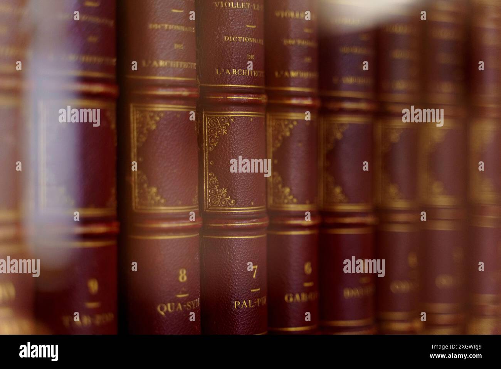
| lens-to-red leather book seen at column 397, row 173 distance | 35.7 cm |
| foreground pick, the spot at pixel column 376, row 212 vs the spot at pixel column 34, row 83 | The spot at pixel column 34, row 83 |
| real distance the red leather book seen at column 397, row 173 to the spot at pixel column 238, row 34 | 8.7 cm |
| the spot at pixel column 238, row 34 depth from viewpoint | 31.8 cm |
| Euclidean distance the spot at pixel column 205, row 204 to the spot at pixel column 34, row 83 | 7.4 cm |
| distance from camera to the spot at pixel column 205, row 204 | 32.0 cm |
